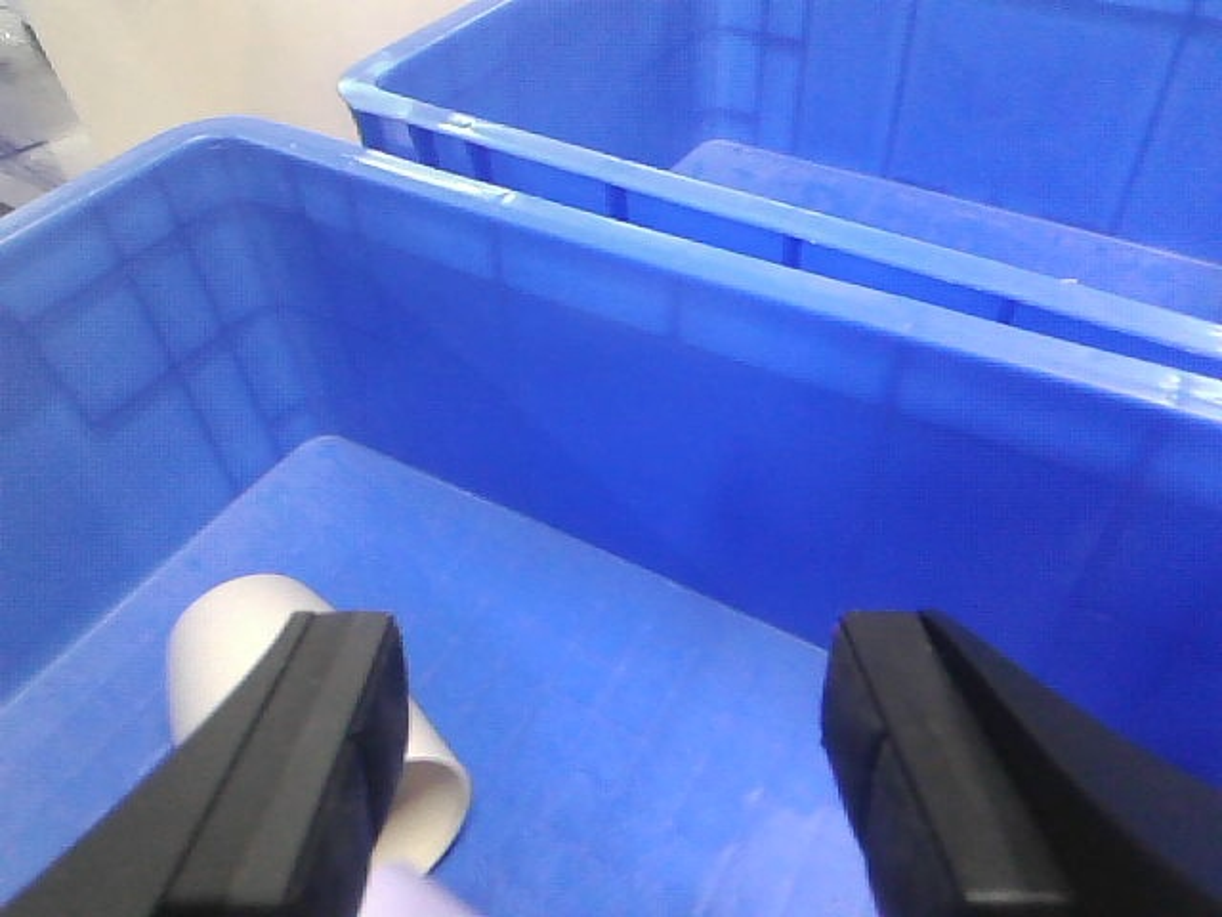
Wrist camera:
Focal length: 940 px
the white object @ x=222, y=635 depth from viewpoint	12.1 in
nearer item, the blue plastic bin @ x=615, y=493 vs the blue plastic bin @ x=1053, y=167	the blue plastic bin @ x=615, y=493
